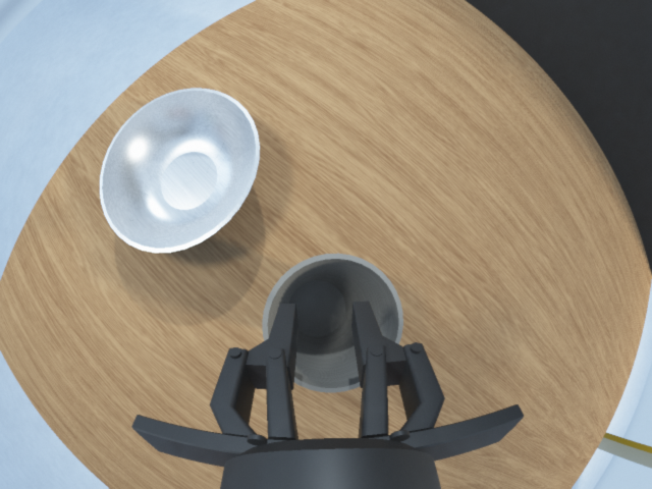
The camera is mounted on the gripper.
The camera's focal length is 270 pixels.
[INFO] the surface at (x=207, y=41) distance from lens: 26 cm
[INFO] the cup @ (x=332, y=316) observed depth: 23 cm
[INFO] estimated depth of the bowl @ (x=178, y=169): 23 cm
